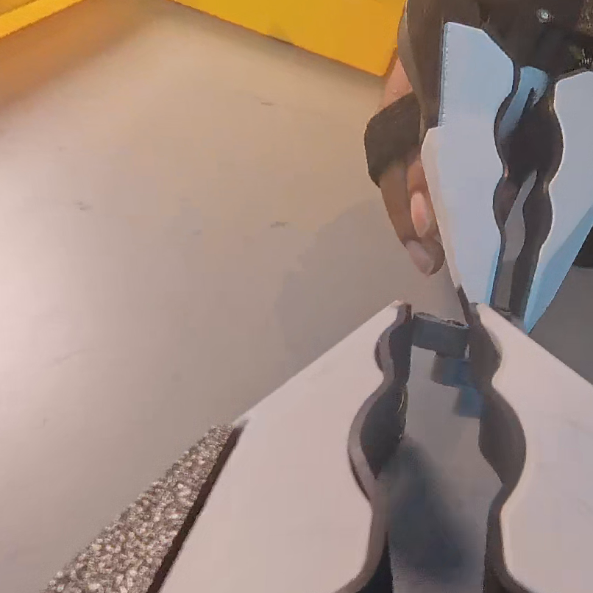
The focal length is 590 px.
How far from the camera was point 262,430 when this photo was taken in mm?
98

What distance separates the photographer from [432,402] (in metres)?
0.234

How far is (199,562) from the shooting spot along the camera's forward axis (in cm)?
7.5

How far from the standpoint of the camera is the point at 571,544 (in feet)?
0.216

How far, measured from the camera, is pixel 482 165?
0.185m

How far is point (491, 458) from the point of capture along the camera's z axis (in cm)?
10.5

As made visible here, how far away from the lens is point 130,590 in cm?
7.3

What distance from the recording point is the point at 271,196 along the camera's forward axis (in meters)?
0.328

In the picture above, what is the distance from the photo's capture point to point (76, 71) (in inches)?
15.20
